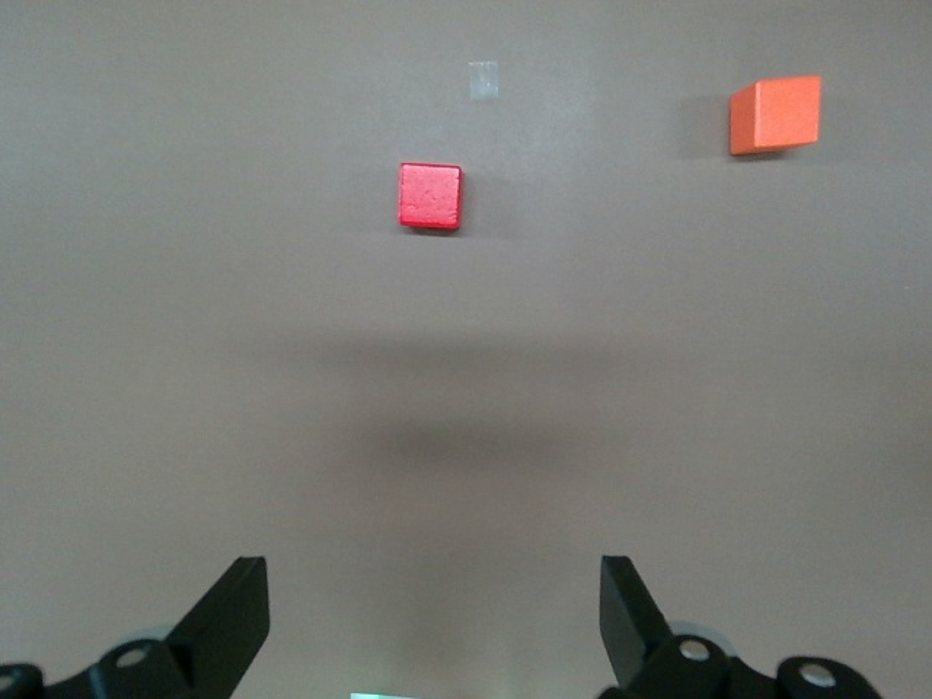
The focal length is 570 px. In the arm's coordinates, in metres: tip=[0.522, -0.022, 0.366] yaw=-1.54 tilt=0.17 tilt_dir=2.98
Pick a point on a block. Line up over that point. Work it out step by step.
Block: at (775, 112)
Going straight down, the gripper lands at: (472, 320)
Gap right in the image ≈ 0.242 m
Gap up in the image ≈ 0.169 m
Image right, in the arm's axes = (cos(yaw), sin(yaw)) = (cos(-1.54), sin(-1.54)) = (0.031, -1.000)
Image up, in the arm's axes = (-sin(yaw), cos(yaw)) = (1.000, 0.031)
Move = gap right * image right + gap up * image up = 0.242 * (0.031, -1.000) + 0.169 * (1.000, 0.031) = (0.177, -0.237) m
Goal = tip + move = (0.522, -0.022) + (0.177, -0.237) = (0.699, -0.259) m
Length of the move = sqrt(0.177^2 + (-0.237)^2) = 0.296 m
Already lined up (within 0.02 m)? 0.296 >= 0.02, so no
